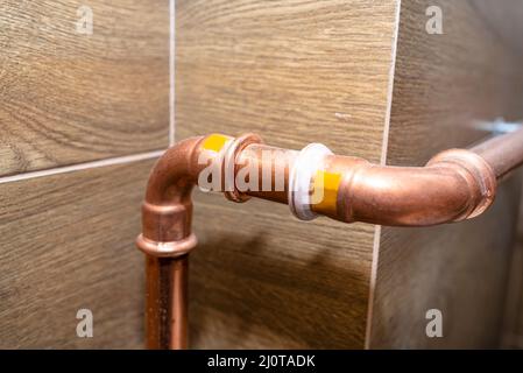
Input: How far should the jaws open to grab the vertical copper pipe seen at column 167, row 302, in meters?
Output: For the vertical copper pipe seen at column 167, row 302, the width is 0.021 meters.
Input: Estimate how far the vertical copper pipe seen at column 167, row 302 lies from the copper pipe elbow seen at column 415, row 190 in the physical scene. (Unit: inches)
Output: The segment joining the copper pipe elbow seen at column 415, row 190 and the vertical copper pipe seen at column 167, row 302 has a length of 5.9 inches.
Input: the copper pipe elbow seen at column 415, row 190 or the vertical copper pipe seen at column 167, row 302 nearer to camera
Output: Out of the copper pipe elbow seen at column 415, row 190 and the vertical copper pipe seen at column 167, row 302, closest to the camera is the copper pipe elbow.
